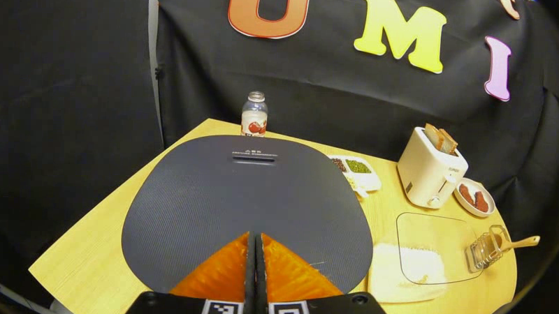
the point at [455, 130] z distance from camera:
27.2 inches.
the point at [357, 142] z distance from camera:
32.0 inches.
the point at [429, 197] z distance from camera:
18.5 inches.
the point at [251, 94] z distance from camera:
20.5 inches.
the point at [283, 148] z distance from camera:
10.8 inches.
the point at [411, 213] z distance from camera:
18.6 inches.
